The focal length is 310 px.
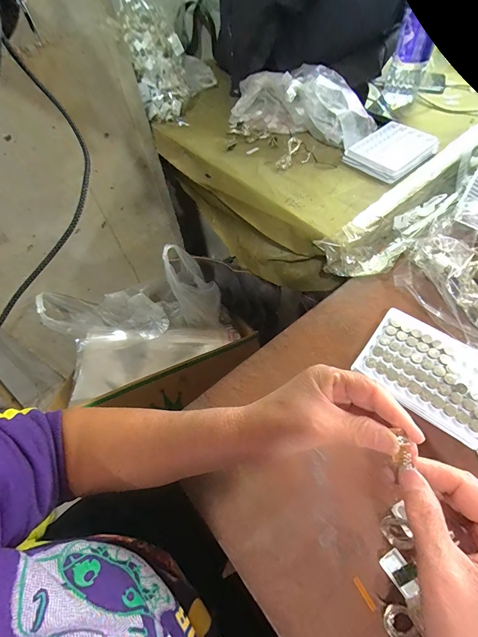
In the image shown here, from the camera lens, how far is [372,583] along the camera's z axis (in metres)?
0.247

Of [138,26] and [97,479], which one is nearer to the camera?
[97,479]

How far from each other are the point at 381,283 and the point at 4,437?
436 millimetres

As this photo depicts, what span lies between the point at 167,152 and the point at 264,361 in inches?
20.15

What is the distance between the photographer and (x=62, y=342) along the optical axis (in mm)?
746

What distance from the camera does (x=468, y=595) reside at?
0.507 ft

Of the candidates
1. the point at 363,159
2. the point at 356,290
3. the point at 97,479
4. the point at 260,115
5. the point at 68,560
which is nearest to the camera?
the point at 68,560

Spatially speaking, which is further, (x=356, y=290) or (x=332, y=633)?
(x=356, y=290)

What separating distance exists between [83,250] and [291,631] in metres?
0.705

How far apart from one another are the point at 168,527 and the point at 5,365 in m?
0.590

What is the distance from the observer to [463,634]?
0.496ft

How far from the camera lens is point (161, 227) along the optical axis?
778mm

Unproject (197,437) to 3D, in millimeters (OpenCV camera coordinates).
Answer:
(-34, 98, 255)

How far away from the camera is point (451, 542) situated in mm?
171

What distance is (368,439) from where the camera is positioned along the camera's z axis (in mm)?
210

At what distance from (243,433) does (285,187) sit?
1.256 feet

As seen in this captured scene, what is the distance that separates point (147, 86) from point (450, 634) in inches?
32.33

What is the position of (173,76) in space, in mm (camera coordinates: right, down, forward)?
(-139, -511, 655)

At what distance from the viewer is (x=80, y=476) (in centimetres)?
26.9

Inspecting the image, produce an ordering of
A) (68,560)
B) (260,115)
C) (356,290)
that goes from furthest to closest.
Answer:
(260,115), (356,290), (68,560)

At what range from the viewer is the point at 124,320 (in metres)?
0.729

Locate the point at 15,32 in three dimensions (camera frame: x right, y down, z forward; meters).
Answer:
(-0.296, -0.380, 0.412)
